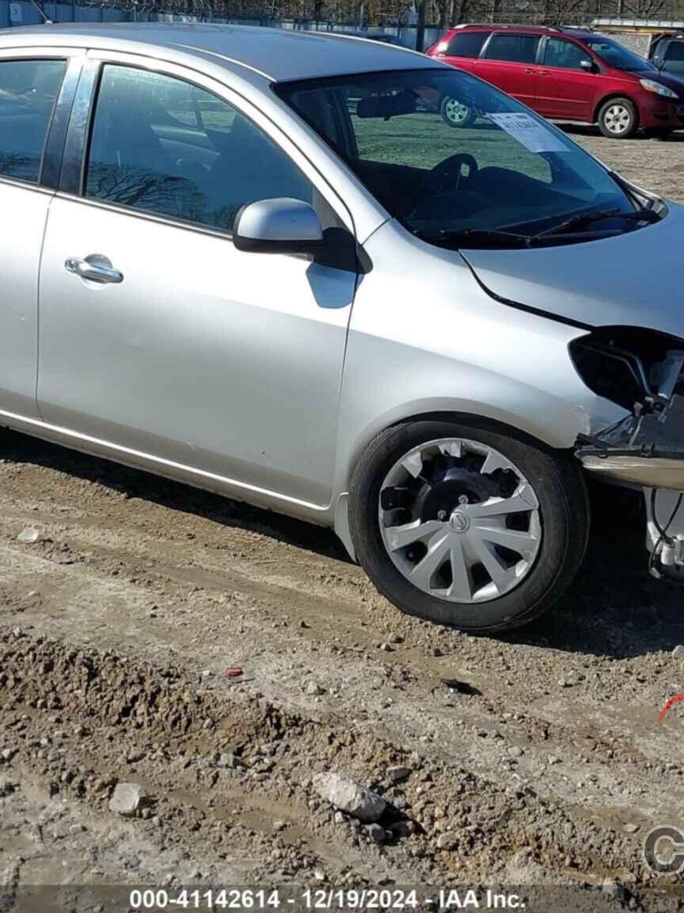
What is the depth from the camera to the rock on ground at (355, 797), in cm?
341.0
